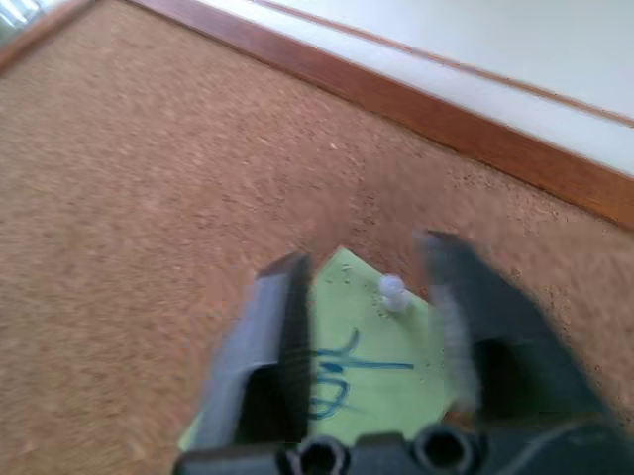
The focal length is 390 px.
farther from camera: pixel 421,358 or pixel 146,196? Answer: Pixel 146,196.
Judging from the image, how far is pixel 510,118 from pixel 283,85? Answer: 9.4 cm.
Along the viewing direction, how far away is pixel 319,84? Answer: 16.8 cm.
How much distance separates the camera from pixel 283,85? Answer: 17.3 cm.
Depth-wise, how much farther is pixel 185,71 than pixel 524,157? Answer: 5.1 cm.
distance from camera to pixel 510,118? Answer: 14.5 cm.
